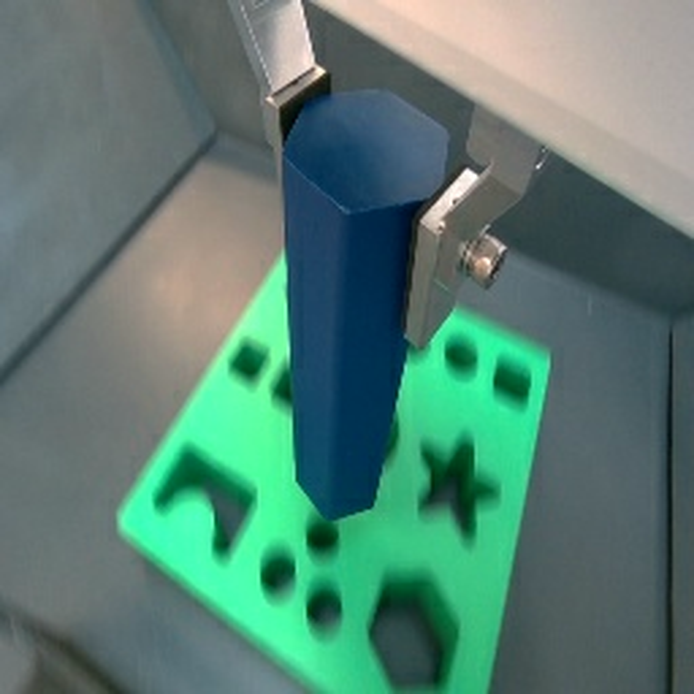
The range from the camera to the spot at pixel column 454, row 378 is 32.0 centimetres.
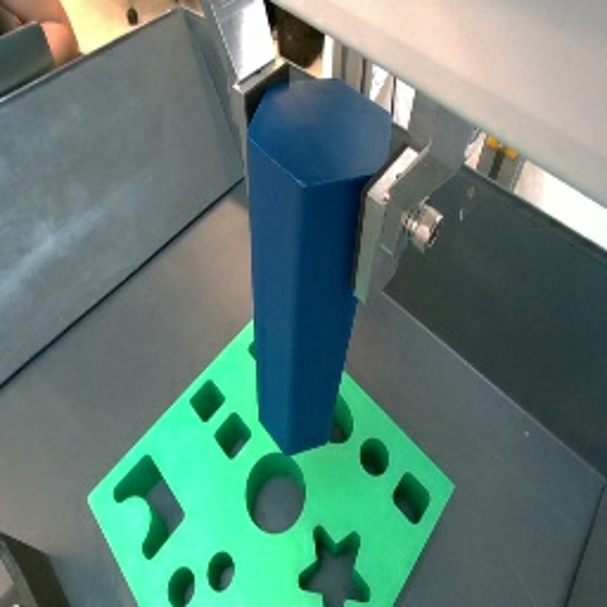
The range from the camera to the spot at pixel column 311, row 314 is 15.2 centimetres.
